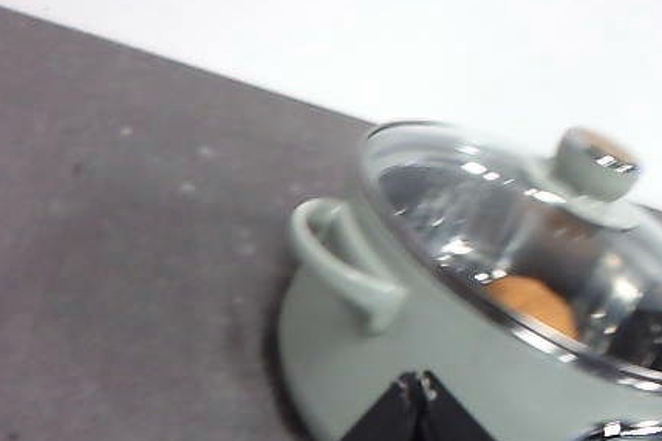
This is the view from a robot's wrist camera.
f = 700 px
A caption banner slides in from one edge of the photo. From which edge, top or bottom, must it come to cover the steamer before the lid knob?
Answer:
Bottom
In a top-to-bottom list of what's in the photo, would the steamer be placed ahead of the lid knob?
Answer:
No
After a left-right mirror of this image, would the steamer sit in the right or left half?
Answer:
Left
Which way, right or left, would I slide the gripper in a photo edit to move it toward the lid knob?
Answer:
Right
